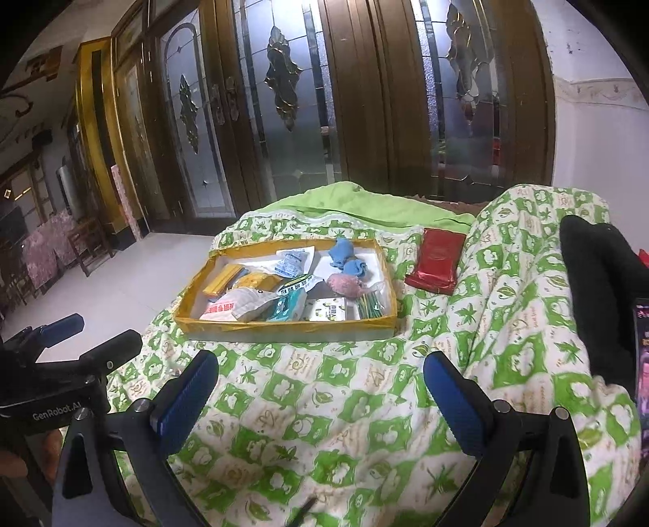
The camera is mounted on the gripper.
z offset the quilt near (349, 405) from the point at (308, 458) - 4.3cm
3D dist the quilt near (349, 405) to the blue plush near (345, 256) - 22.5cm
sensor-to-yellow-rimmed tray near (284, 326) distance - 27.9cm
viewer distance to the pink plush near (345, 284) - 33.7cm
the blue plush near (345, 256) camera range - 38.2cm
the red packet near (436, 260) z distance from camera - 35.8cm
